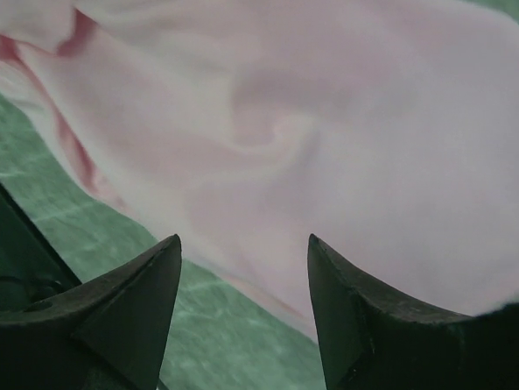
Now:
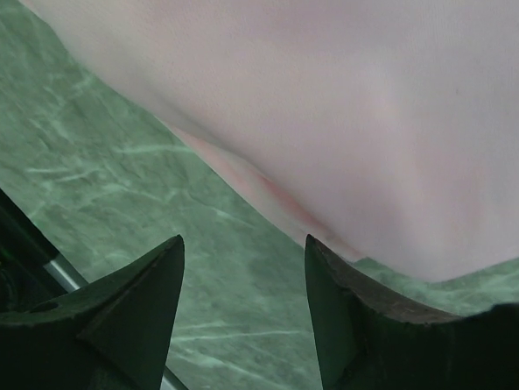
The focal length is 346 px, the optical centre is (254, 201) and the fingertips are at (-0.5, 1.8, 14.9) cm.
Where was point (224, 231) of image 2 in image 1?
[256, 334]
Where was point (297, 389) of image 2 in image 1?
out of view
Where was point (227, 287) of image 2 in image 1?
[267, 381]
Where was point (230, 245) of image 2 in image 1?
[262, 344]
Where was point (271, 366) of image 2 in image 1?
out of view
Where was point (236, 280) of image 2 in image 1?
[272, 374]
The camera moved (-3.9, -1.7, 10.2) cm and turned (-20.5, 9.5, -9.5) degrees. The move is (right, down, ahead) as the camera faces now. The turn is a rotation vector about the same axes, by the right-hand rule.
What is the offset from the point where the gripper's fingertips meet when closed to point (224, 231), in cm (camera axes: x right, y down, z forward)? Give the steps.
Same point in image 1: (256, 334)
Lens distortion: small
With the camera's turn undone = (256, 334) rotated by (20.5, -9.5, 9.5) degrees = (189, 199)
Shift in x = 189 - 224 = -35 px
Pixels from centre = 189 - 254 = -65 px
Depth = (focal length * move right - pixels from centre * move ahead) / shift = (346 * (-3.9) - (-65) * 10.2) / (-35) = (-1349.4 - (-663)) / (-35) = -686.4 / (-35) = 19.6 cm
Right of the camera = (x - centre x) * depth / focal length = (224 - 254) * 19.6 / 346 = -1.7 cm
Down from the camera = (y - centre y) * depth / focal length = (231 - 201) * 19.6 / 346 = 1.7 cm
Offset = (right, down, depth) - fingertips = (-1.7, 1.7, 19.6) - (-0.5, 1.8, 14.9) = (-1.2, -0.1, 4.7) cm
If I closed now, would that point be between the fingertips? no
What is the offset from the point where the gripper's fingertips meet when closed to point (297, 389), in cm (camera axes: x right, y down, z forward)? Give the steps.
Same point in image 1: out of view, so can't triangulate
Depth by eye ≈ 26.5 cm
Right of the camera ≈ 3.3 cm
Down from the camera ≈ 14.6 cm
Offset = (right, down, depth) - fingertips = (3.3, 14.6, 26.5) - (-0.5, 1.8, 14.9) = (3.8, 12.8, 11.6) cm
If I closed now, would that point be between the fingertips? no
